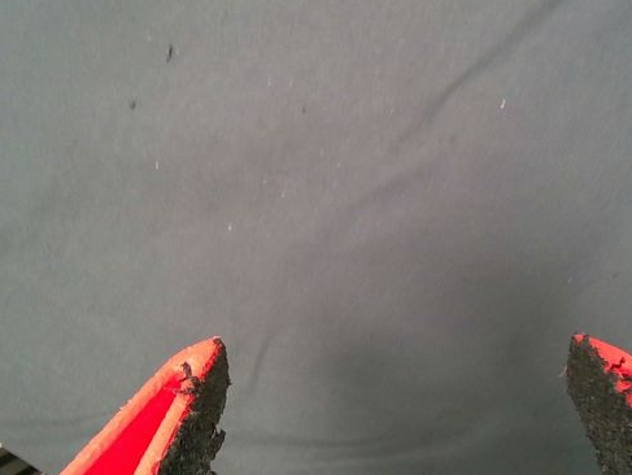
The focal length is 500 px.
Does the point at x=217, y=393 fall at a range of less than 0.06 m from the camera? no
For this image, determine the depth of the point at x=226, y=210. Use m. Round it. roughly 0.18 m
Could you estimate how far the point at x=334, y=35 is from the camera in m? Round it. roughly 0.17 m
Which object lies further away from the lens, the point at x=103, y=243 or the point at x=607, y=30? the point at x=103, y=243
Can you measure the point at x=334, y=35 to the point at x=226, y=210 in m? Round it. roughly 0.07 m
